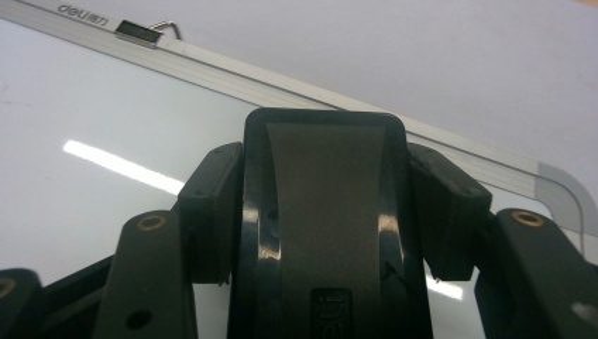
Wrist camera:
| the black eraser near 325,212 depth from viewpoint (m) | 0.083 |
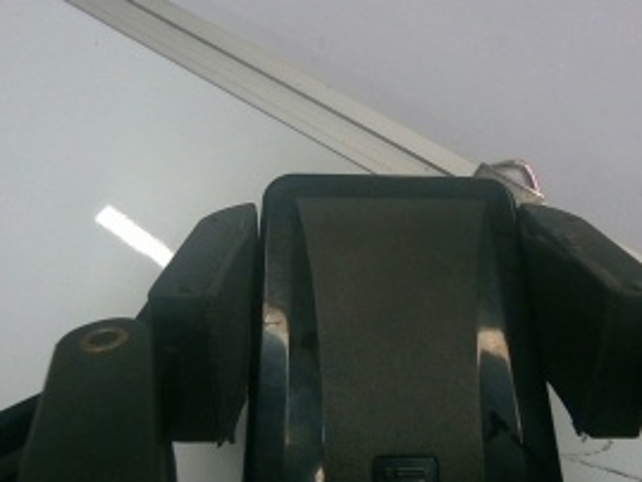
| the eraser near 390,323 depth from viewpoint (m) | 0.083 |
